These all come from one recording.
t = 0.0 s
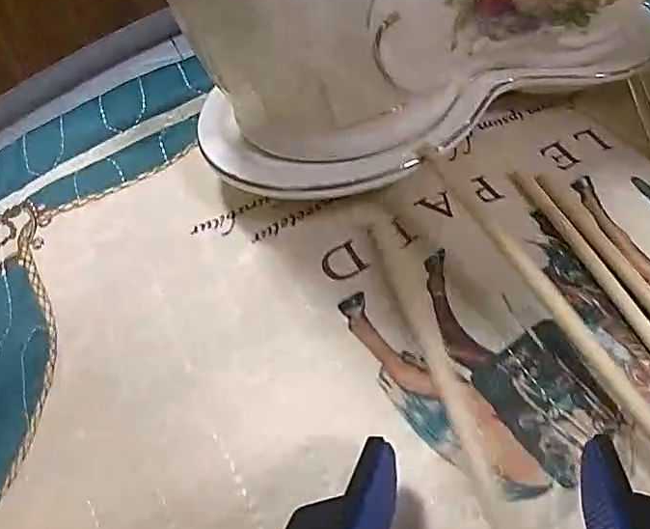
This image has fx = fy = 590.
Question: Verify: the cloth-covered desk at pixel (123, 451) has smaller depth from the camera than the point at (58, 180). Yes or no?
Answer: yes

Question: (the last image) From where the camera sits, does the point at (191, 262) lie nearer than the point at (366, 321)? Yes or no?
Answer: no

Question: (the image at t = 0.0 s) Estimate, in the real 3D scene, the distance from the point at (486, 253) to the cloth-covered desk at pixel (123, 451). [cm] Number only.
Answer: 11.7

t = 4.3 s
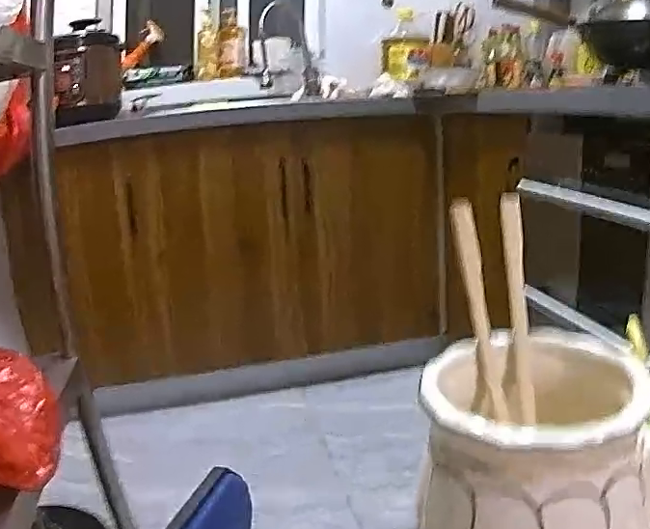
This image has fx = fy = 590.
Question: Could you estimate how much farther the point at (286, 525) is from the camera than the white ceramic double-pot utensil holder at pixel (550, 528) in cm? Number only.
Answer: 94.7

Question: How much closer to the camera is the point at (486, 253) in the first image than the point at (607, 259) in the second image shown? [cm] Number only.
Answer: 73.8

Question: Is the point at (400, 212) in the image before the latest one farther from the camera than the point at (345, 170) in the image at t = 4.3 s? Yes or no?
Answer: no

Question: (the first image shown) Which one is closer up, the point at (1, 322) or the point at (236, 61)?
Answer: point at (236, 61)

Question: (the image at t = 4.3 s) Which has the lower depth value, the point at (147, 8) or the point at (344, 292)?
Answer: point at (344, 292)

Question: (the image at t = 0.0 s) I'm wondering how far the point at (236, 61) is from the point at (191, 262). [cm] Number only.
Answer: 6.7

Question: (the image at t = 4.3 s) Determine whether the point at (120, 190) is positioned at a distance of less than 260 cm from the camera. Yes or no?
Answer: yes

